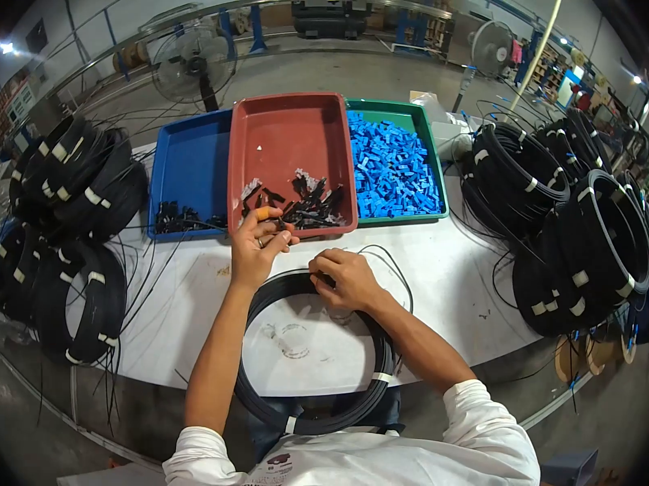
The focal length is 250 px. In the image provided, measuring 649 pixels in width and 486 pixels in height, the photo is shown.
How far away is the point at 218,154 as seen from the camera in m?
0.571

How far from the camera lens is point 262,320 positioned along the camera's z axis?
0.437 metres

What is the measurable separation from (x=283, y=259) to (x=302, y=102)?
400 mm

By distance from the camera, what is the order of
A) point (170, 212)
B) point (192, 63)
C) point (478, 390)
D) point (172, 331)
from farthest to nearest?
point (192, 63) → point (170, 212) → point (172, 331) → point (478, 390)

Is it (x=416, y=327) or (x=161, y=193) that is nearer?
(x=416, y=327)

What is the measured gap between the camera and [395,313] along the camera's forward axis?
0.382 m

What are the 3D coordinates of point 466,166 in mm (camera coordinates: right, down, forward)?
(388, -210, 579)

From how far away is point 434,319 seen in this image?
1.475 ft

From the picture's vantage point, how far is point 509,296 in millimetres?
456

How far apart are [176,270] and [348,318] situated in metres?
0.384

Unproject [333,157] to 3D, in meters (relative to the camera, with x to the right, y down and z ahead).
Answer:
(0.023, -0.199, 0.557)

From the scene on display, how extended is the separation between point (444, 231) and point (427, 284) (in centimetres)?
14.6

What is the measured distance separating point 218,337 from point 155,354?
0.220 m

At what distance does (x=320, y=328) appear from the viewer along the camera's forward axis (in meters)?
0.440

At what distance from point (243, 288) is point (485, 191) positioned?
561mm

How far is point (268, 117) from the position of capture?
1.821 ft

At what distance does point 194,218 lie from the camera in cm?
52.0

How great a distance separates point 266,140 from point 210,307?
0.396m

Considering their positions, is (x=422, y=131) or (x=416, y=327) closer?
(x=416, y=327)

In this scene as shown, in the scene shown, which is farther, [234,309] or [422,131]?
[422,131]

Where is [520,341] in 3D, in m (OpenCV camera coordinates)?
(0.439, 0.219, 0.396)

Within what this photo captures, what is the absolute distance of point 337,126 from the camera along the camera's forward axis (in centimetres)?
56.6

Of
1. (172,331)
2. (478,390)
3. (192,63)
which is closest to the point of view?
(478,390)
